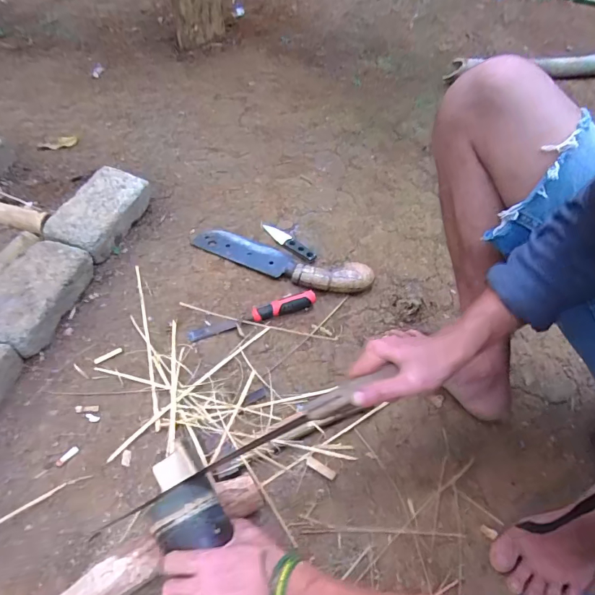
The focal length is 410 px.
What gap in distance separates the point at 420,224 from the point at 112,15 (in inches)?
59.11

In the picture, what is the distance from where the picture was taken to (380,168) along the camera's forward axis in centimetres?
107.2

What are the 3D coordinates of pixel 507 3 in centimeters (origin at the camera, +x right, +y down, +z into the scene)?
(93.9, -130.9, 181.1)

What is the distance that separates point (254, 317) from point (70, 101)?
940mm

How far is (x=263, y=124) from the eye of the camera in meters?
1.163

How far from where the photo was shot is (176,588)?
16.11 inches

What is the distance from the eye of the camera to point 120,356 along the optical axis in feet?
2.262

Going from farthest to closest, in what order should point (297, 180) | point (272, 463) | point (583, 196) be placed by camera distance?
point (297, 180) → point (272, 463) → point (583, 196)

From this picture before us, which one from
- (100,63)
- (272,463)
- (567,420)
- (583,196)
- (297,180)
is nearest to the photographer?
(583,196)

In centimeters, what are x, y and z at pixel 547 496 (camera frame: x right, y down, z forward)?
(36.4, 28.9, 59.1)

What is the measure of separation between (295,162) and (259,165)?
0.096m

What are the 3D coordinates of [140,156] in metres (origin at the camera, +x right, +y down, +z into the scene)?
(-0.397, -0.357, 1.028)

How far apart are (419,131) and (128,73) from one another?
3.091 ft

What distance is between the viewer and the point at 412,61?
1.516 m

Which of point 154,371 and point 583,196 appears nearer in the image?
point 583,196

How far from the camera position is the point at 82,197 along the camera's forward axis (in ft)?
2.638

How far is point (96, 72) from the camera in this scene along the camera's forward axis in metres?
1.276

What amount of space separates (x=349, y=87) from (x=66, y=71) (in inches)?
35.75

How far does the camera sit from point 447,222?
1.829 ft

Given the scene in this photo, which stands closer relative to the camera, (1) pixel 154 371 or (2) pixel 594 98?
(1) pixel 154 371

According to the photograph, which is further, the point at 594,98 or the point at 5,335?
the point at 594,98

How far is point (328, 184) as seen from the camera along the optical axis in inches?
39.88

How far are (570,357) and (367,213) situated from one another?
1.657ft
